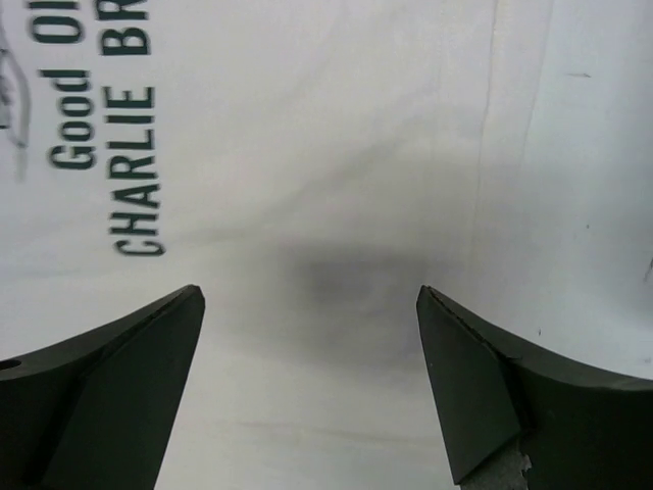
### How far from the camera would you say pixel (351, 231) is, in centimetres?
23.3 centimetres

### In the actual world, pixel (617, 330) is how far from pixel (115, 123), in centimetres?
31.6 centimetres

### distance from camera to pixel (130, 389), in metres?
0.094 metres

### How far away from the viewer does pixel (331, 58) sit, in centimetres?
21.0 centimetres

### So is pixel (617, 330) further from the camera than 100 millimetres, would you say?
Yes

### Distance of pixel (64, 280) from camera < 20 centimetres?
No

